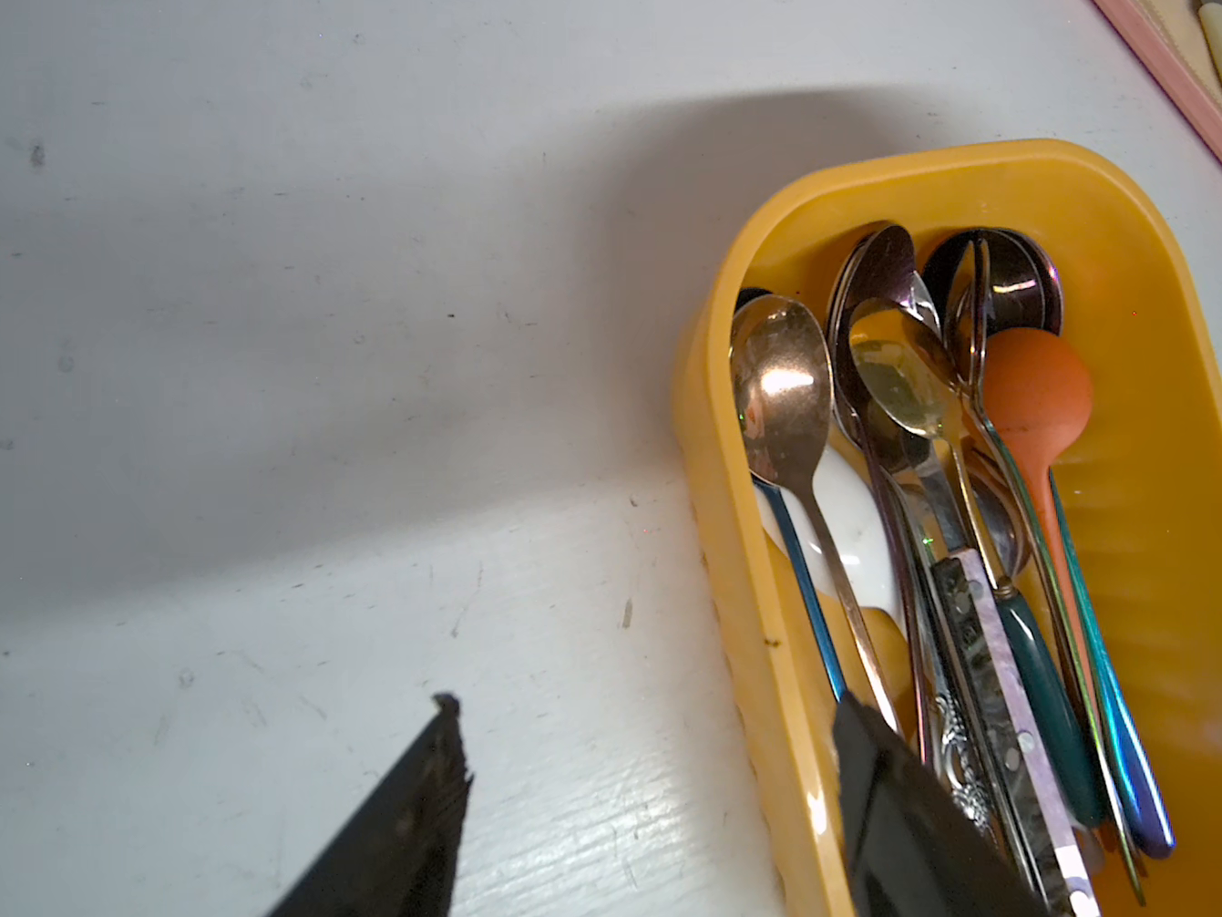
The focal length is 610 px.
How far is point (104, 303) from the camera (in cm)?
16.1
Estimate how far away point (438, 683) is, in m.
0.173
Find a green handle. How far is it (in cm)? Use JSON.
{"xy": [1065, 746], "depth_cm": 20.1}
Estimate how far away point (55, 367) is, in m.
0.156
